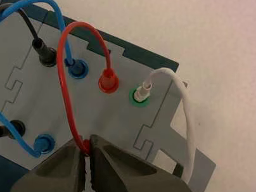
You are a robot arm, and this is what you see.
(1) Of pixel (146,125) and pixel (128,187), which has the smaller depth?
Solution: Pixel (128,187).
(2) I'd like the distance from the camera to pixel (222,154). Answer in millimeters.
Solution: Approx. 276 millimetres.
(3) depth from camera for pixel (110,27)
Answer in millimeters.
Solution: Approx. 279 millimetres.
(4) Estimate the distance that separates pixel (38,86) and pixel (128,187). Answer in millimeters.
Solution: Approx. 136 millimetres.
